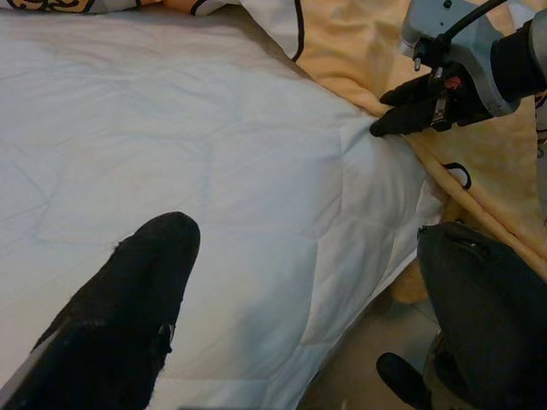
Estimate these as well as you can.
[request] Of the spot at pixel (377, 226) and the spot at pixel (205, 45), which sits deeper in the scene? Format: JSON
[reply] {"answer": "spot at pixel (205, 45)"}
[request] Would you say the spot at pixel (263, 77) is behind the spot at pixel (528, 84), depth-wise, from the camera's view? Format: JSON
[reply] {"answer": true}
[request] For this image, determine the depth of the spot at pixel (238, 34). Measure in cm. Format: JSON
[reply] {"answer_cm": 40.4}
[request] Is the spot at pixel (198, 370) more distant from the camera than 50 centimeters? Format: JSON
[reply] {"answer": false}
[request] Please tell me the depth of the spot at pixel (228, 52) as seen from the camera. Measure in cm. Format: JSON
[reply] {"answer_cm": 38.6}
